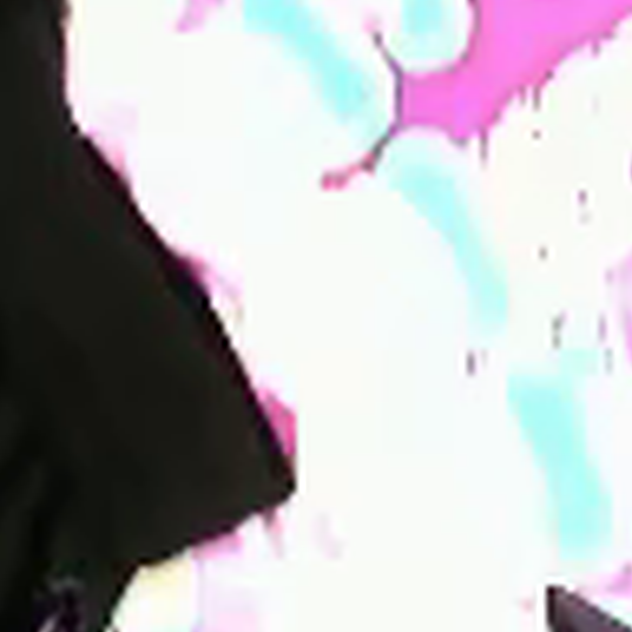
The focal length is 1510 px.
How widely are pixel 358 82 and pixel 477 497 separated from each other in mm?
103

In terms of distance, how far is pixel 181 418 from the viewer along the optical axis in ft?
1.25

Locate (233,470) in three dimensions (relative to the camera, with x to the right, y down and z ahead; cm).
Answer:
(-2.1, 3.9, 37.9)

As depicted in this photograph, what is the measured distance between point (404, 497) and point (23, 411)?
10.5cm

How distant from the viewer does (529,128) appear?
0.35m

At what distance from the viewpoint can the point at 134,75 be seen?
0.39m

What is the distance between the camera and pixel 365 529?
1.228ft

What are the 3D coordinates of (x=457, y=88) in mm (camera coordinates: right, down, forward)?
(32, -52, 353)

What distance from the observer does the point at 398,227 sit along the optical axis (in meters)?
0.36

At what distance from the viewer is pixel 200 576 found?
39.5 centimetres

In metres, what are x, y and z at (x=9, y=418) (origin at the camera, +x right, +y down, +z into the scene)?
(-0.082, 0.027, 0.399)

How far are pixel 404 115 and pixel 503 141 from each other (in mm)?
25

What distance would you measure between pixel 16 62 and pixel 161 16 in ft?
0.13

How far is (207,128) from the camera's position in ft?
1.25

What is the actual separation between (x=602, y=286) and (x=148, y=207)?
11.7 cm

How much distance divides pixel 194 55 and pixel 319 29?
0.03m

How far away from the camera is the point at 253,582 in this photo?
38.9 centimetres

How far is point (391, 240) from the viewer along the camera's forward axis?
14.32 inches
